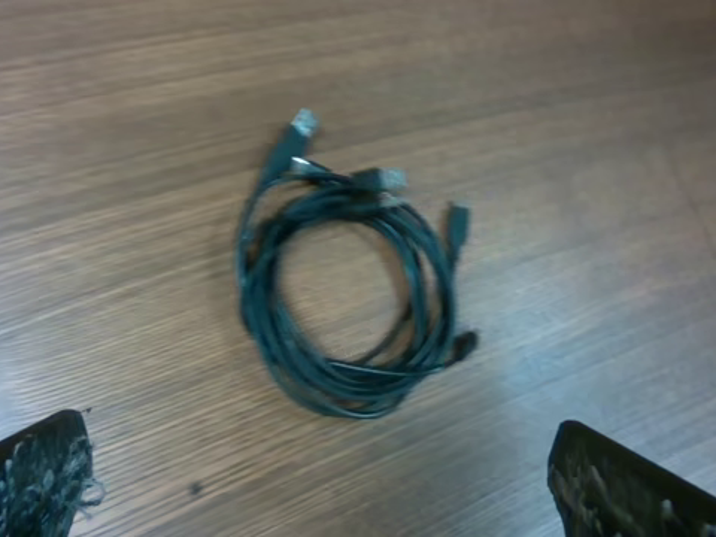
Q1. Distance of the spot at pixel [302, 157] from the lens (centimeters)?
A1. The spot at pixel [302, 157] sits about 28.1 centimeters away.

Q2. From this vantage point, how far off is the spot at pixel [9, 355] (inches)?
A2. The camera is 8.2 inches from the spot at pixel [9, 355].

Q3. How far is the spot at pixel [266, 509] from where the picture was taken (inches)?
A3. I'd say 8.8 inches.

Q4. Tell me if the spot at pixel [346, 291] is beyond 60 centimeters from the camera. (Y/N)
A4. N

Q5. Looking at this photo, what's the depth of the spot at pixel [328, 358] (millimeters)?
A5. Maybe 247 millimeters.

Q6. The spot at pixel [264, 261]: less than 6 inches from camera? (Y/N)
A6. N

